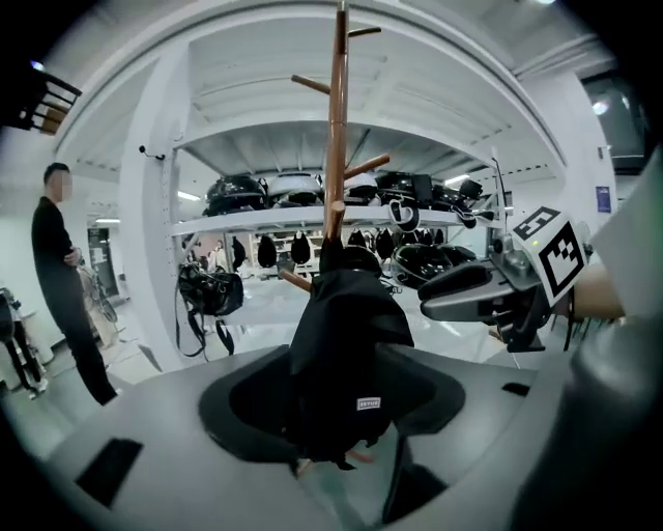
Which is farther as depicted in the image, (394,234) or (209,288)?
(394,234)

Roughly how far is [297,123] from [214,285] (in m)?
0.792

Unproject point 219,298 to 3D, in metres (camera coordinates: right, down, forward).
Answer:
(-0.498, 0.140, 0.595)

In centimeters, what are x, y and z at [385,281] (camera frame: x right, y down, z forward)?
(33.5, 9.5, 94.4)

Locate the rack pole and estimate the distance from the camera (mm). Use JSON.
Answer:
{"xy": [338, 124], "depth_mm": 213}

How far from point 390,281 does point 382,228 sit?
0.543 metres

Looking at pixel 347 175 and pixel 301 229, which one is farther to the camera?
pixel 301 229

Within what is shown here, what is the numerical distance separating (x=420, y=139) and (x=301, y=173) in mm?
660

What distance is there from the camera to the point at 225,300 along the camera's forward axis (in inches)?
24.45

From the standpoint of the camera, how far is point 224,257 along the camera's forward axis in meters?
1.098

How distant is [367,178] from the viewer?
0.655 m

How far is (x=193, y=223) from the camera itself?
53.4 cm

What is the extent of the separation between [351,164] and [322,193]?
21.95 inches

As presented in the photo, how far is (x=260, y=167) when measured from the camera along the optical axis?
0.994 metres

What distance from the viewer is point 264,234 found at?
1184 mm

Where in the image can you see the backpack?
(343, 354)

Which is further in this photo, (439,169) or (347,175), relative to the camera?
(439,169)

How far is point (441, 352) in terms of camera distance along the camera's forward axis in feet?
2.714

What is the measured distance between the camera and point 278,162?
943 millimetres
